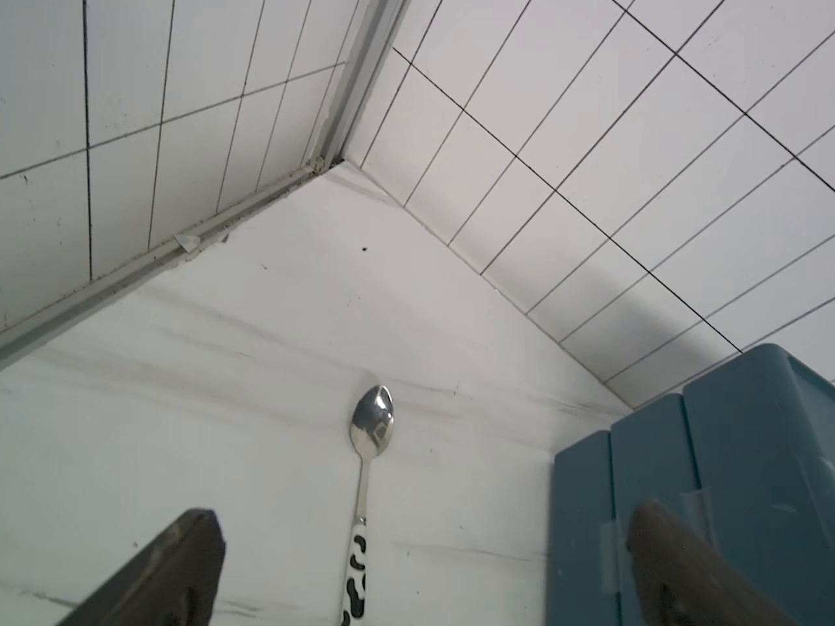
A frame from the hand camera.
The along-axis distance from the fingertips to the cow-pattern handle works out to 10.7 cm.
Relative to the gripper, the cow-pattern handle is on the left.
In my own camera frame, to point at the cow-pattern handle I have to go down.
